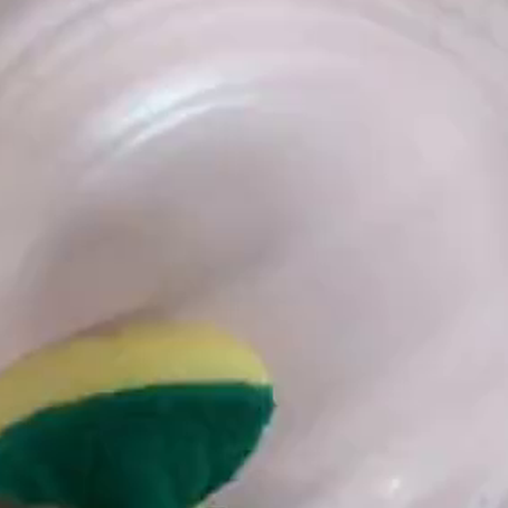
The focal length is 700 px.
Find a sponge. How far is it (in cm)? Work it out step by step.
Pixel: (123, 429)
Endpoints: (9, 367), (232, 474)
Apparent size = √((232 - 9)² + (474 - 367)²) = 247 px
Real size ≈ 5.3 cm
Depth = focal length × real size / apparent size = 700 × 5.3 / 247 = 15.0 cm
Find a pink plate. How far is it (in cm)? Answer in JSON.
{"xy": [385, 248], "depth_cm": 16.5}
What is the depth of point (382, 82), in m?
0.153
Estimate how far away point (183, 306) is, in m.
0.160
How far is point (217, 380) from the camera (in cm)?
14.7
